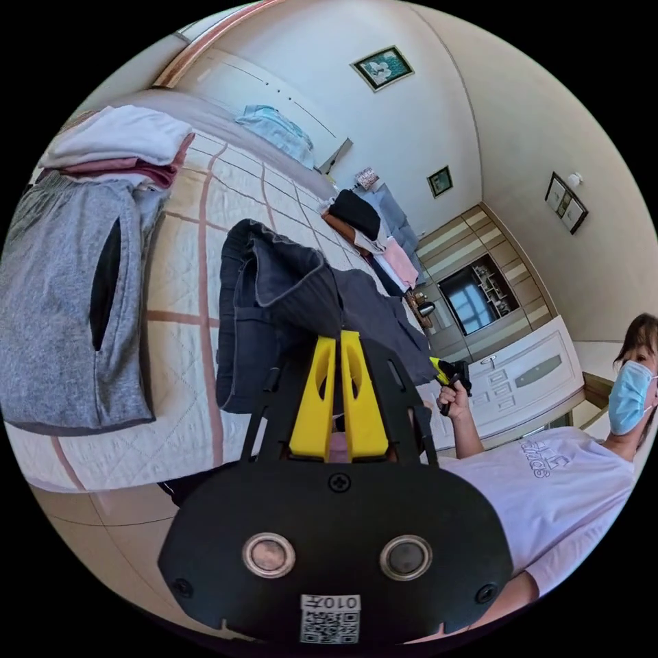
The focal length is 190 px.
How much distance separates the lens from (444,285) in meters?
3.757

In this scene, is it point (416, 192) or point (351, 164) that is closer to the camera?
point (351, 164)

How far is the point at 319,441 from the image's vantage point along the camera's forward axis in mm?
64

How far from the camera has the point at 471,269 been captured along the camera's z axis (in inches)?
135.47

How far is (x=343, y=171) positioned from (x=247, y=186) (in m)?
2.304

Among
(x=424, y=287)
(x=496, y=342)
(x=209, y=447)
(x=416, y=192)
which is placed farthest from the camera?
(x=424, y=287)

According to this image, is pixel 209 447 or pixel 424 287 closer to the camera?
pixel 209 447

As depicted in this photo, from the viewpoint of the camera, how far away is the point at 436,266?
375.8cm

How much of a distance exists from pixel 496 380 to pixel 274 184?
2.796 meters

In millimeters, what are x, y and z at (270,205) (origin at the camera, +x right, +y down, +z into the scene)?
(-180, -392, 483)

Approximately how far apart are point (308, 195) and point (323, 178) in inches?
44.48

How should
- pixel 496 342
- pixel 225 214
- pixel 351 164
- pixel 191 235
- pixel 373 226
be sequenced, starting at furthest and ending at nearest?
pixel 496 342 > pixel 351 164 > pixel 373 226 > pixel 225 214 > pixel 191 235

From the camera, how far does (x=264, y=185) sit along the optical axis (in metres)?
0.520

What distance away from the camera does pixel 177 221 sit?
221mm

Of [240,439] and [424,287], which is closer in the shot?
[240,439]

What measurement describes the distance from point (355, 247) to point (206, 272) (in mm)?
820

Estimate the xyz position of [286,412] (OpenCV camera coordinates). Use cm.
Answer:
(-1.8, 3.1, 7.3)

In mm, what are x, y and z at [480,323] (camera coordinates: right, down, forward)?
(3166, -271, 3340)

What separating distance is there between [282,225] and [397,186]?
2999 millimetres

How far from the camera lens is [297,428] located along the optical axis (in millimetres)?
68

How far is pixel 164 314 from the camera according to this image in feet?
0.554

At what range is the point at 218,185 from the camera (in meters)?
0.336

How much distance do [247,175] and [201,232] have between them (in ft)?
1.380
